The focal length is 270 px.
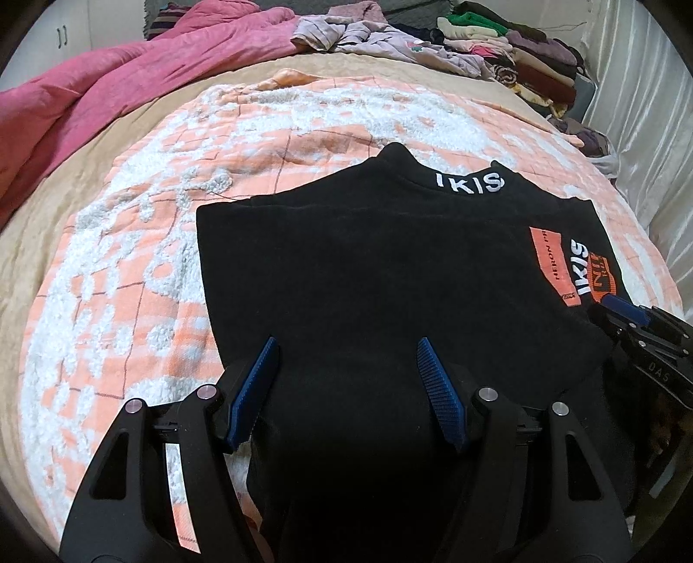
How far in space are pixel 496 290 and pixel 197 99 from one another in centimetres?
49.2

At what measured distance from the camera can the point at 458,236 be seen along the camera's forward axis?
0.541ft

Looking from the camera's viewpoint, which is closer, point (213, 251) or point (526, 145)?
point (213, 251)

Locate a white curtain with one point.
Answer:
[649, 130]

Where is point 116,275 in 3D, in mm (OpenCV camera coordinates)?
(-167, -1, 141)

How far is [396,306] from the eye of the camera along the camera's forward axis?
13.2 cm

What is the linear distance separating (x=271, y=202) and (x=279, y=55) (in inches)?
28.49

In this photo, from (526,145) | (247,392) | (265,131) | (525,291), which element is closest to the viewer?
(247,392)

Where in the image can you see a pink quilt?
(108,95)

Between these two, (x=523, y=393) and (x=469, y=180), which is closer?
(x=523, y=393)

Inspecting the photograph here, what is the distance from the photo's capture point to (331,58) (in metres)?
0.555

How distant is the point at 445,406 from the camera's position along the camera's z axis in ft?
0.254

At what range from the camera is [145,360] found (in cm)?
11.2

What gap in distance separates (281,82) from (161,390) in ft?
1.458

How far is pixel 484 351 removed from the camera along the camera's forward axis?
123 mm

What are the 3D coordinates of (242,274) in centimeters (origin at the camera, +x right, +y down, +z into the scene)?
(-5.4, -0.1, 13.2)

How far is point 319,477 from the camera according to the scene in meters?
0.083

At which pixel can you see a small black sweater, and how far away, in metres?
(368, 259), 0.143 metres

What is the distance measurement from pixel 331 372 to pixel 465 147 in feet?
1.004

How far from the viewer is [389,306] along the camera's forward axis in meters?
0.132
